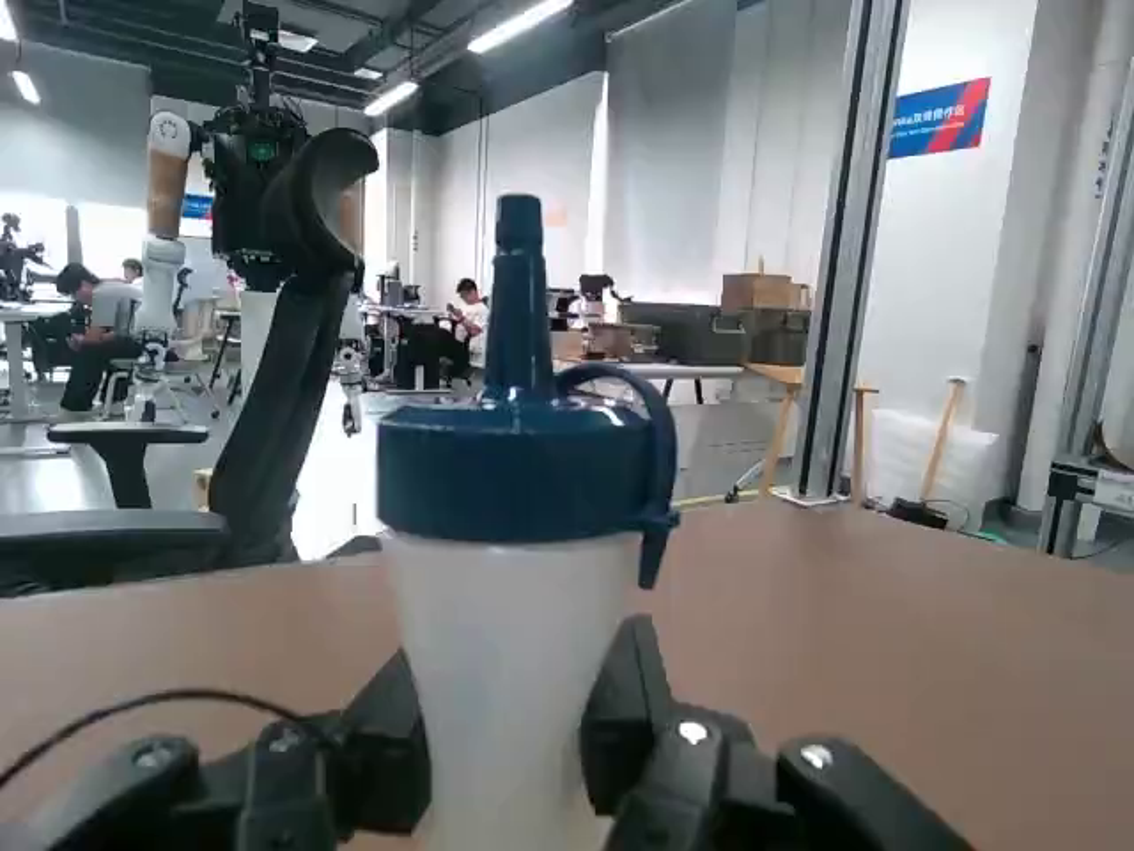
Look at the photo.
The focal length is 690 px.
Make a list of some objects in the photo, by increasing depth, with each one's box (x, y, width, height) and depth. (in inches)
- black office chair: [0, 128, 377, 466], 35.0 in
- white desk: [617, 362, 127, 19], 92.3 in
- cardboard box: [551, 330, 34, 32], 95.4 in
- cardboard box: [590, 323, 43, 37], 98.7 in
- wooden stool: [746, 363, 133, 142], 99.6 in
- cardboard box: [721, 273, 89, 37], 119.1 in
- blue red wall sign: [889, 78, 101, 82], 126.1 in
- white desk: [0, 303, 67, 121], 149.6 in

